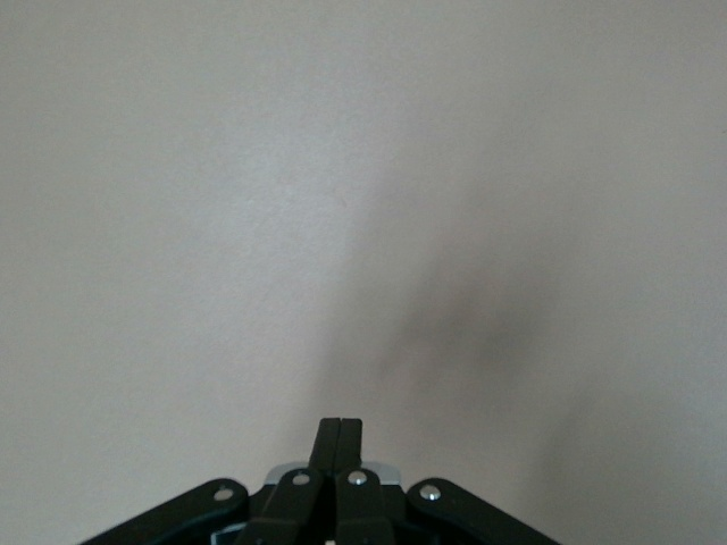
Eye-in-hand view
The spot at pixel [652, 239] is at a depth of 27 centimeters.
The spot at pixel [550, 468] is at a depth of 28 centimeters.
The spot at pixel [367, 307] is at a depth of 27 centimeters.
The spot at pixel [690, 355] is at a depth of 27 centimeters.
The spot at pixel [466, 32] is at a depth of 26 centimeters.
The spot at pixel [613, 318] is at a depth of 27 centimeters.
